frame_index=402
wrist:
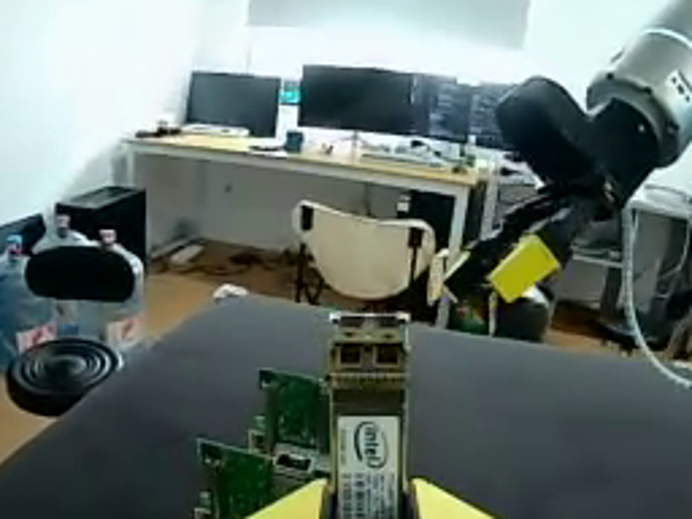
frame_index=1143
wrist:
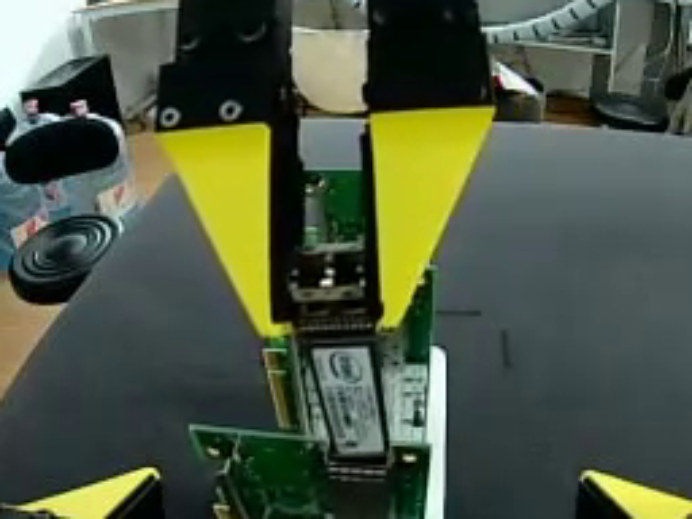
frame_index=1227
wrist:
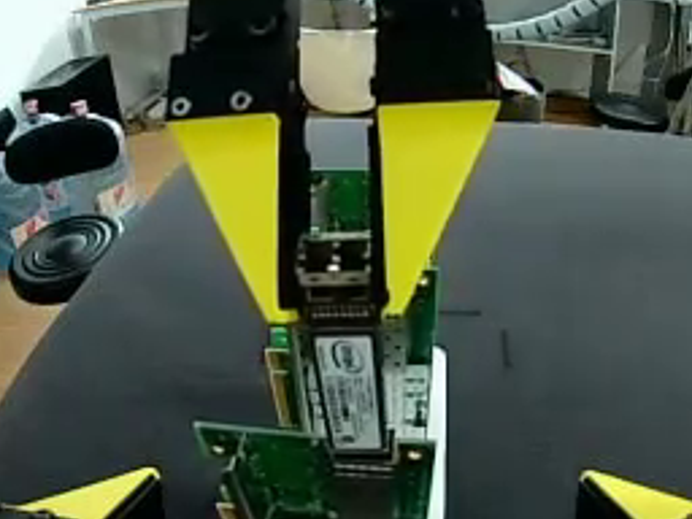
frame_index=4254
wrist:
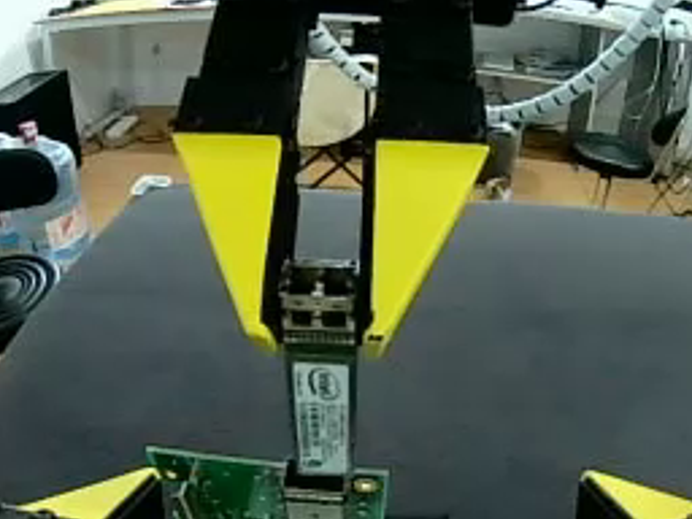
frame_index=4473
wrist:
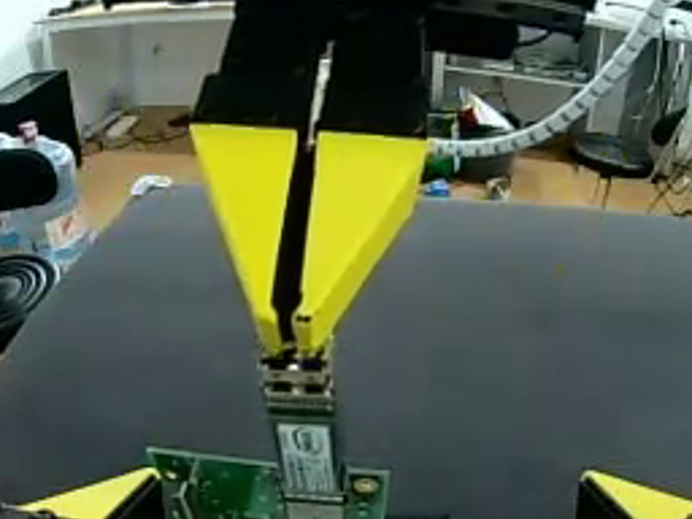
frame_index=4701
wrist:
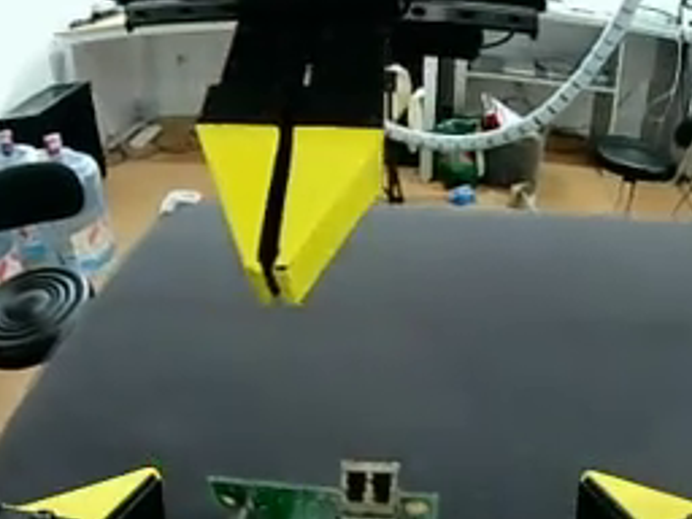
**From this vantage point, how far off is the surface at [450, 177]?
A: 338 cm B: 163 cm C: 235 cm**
C

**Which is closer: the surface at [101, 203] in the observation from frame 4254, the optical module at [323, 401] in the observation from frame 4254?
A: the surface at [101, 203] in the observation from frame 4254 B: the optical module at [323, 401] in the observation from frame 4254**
B

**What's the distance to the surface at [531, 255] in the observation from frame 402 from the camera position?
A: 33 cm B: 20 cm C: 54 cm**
A

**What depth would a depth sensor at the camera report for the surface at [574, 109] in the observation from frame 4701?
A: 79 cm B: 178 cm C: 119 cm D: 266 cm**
D

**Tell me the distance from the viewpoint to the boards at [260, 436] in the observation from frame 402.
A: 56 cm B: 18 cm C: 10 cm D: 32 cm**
D

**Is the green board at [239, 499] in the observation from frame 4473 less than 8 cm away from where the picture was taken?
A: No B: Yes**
A

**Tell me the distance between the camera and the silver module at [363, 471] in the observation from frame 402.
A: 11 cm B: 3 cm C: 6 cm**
A

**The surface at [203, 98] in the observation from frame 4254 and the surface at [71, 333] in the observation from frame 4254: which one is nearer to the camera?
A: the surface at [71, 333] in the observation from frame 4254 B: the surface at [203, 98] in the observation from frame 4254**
B

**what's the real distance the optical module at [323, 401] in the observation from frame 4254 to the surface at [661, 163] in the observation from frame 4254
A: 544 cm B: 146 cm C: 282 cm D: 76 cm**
C

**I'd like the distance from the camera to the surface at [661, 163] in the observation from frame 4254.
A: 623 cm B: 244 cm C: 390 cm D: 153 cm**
B

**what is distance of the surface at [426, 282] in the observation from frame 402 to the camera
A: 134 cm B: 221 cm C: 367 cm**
B

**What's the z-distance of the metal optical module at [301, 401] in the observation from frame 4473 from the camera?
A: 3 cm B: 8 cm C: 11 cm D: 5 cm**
C

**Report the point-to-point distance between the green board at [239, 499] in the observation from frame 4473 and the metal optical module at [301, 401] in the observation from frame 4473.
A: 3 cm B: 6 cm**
B

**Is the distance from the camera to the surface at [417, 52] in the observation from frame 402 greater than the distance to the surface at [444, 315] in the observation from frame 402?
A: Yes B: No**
A

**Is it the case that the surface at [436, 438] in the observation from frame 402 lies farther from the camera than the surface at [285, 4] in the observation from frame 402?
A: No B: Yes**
A

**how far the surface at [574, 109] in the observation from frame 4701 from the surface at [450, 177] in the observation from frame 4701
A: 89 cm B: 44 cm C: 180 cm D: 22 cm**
A

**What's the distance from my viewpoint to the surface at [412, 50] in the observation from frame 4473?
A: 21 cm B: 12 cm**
B

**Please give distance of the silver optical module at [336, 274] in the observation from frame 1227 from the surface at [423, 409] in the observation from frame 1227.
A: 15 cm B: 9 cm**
A

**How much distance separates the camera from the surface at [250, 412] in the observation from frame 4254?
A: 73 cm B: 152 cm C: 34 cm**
C

